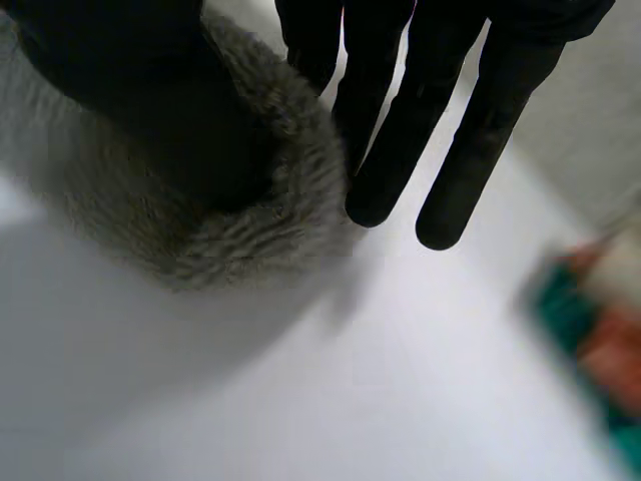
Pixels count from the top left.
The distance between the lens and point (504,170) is 37.1 cm.
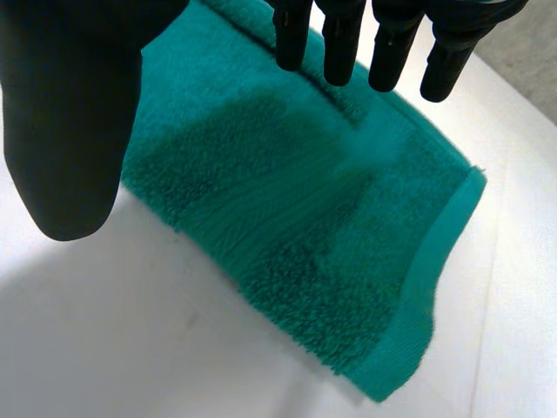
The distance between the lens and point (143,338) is 12.3 cm.
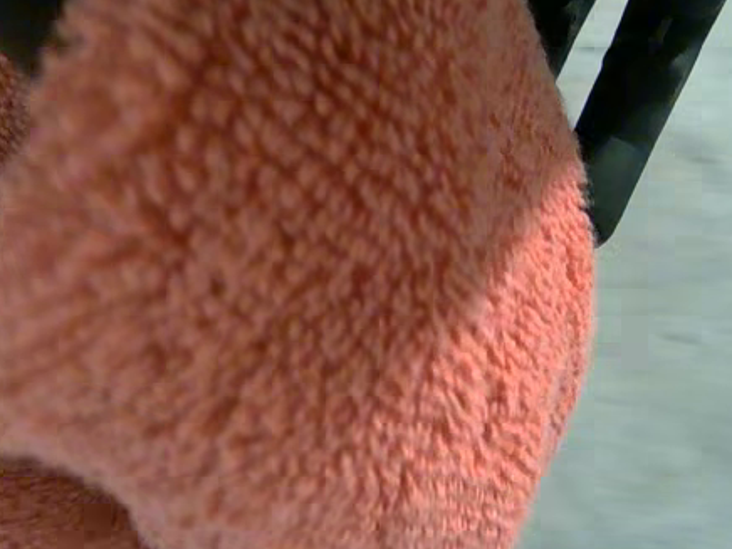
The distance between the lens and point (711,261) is 52.4 cm.
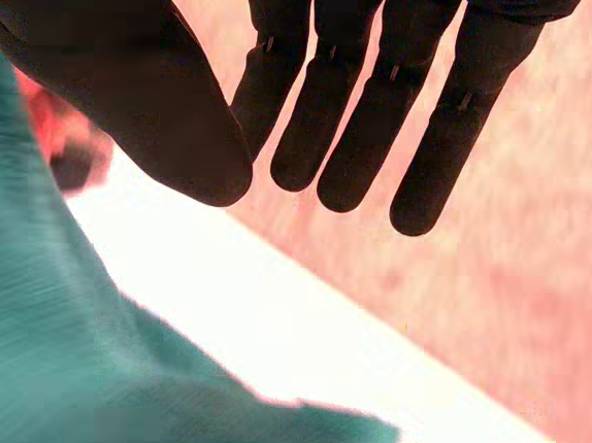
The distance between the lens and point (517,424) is 54.6 cm.
